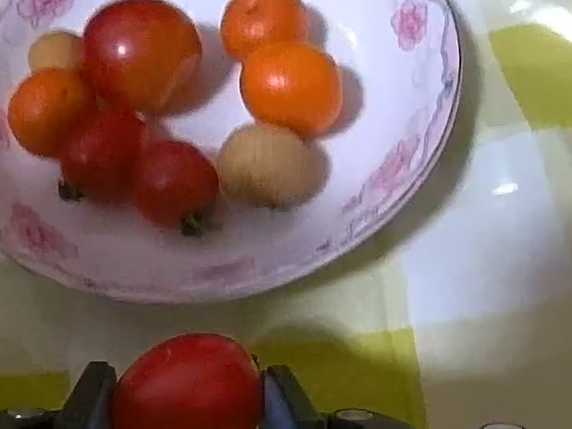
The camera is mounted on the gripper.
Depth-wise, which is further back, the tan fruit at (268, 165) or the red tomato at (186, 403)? the tan fruit
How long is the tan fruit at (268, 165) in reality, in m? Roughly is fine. 0.04 m
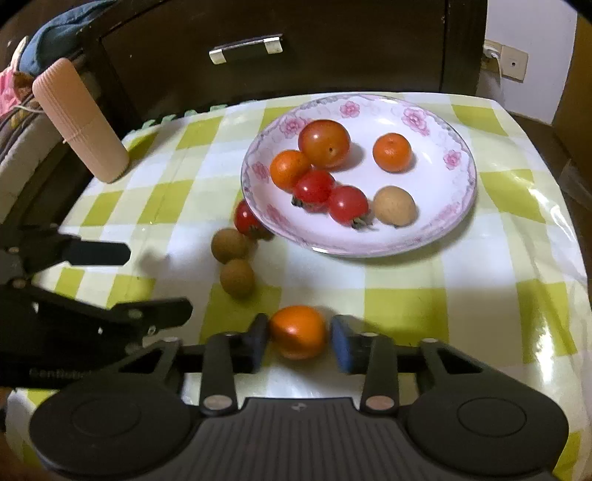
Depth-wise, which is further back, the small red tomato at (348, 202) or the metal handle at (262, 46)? the metal handle
